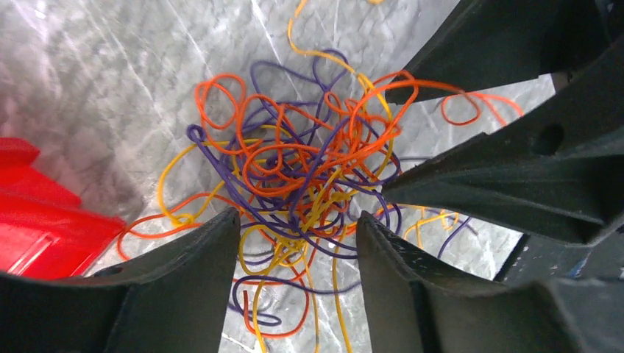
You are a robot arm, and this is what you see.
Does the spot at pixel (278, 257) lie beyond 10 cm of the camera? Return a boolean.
true
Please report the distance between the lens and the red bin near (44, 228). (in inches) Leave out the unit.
4.5
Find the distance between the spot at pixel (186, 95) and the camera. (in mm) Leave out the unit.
172
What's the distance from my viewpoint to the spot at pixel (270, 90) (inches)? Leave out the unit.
7.3
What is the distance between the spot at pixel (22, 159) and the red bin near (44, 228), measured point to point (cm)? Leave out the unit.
5.1
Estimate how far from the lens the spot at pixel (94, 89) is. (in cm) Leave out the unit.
15.9
